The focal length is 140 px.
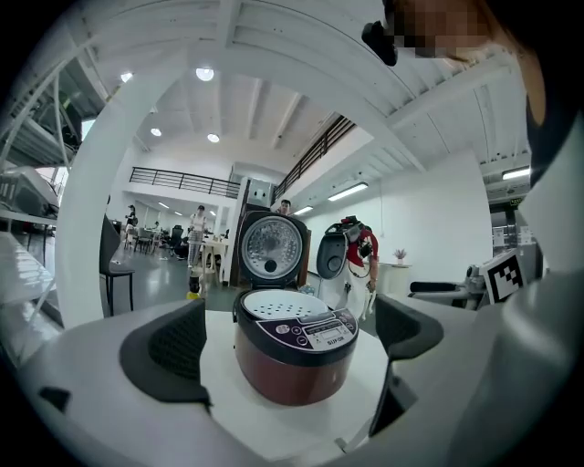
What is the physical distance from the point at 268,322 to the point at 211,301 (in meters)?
1.91

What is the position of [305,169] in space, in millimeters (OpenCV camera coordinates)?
(350, -1779, 3634)

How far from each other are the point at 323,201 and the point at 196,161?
5.56 meters

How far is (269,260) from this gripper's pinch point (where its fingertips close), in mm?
406

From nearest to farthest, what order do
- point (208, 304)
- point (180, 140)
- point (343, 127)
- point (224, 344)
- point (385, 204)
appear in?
point (224, 344) < point (208, 304) < point (343, 127) < point (385, 204) < point (180, 140)

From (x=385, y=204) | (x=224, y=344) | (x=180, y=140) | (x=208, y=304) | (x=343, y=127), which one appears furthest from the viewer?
(x=180, y=140)

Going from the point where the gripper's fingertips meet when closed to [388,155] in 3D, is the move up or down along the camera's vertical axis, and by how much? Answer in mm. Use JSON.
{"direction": "up", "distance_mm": 1445}

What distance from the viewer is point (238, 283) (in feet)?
7.84

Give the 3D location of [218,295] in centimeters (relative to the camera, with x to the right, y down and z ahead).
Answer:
(-112.0, 94.4, 183.9)

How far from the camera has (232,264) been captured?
233.0cm

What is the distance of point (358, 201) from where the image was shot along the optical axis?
10.812 ft

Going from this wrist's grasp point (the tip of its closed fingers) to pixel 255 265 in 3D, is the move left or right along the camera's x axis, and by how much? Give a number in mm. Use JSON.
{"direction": "left", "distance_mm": 142}

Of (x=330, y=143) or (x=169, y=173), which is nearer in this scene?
(x=330, y=143)

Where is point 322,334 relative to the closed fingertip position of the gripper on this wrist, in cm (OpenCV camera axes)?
(4.1, 11.4, 8.4)

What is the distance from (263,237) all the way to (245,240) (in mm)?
67

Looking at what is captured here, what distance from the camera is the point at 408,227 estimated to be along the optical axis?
6.786 ft

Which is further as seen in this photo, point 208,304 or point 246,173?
point 246,173

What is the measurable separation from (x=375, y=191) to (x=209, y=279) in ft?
13.02

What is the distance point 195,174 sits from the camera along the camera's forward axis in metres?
4.93

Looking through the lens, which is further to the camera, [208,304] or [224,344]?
[208,304]

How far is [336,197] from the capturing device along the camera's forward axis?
333.1cm

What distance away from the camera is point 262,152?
5924mm

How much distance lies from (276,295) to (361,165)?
289.5cm

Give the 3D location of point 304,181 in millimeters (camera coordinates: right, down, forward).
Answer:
(299, -1310, 3412)

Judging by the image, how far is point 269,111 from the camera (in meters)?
4.00

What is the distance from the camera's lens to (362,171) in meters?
2.64

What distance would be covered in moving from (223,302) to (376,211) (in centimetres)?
334.1
